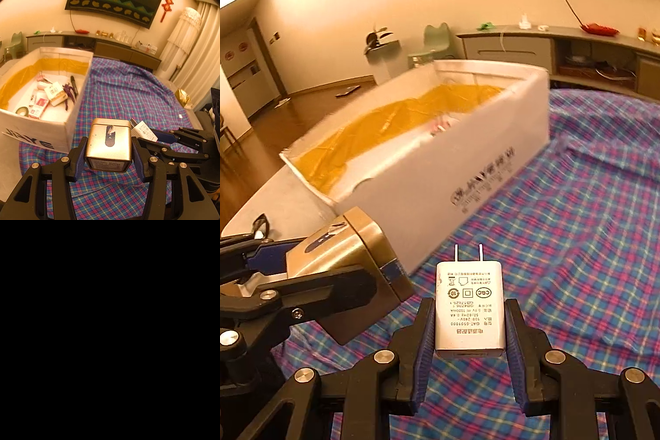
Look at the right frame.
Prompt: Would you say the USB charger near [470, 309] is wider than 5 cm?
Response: no

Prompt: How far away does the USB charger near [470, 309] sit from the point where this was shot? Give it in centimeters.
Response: 11

